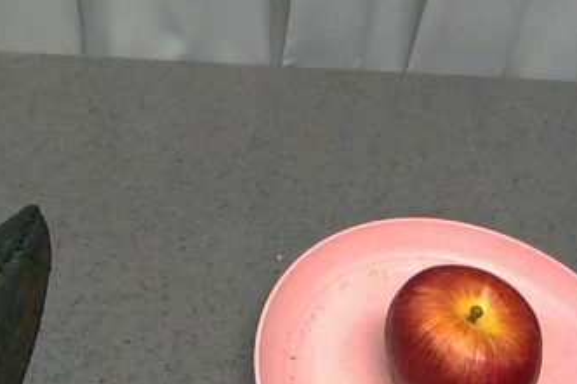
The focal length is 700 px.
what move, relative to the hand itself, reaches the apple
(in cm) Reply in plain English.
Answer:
That's 8.6 cm to the right, 20.1 cm down and 15.6 cm forward.
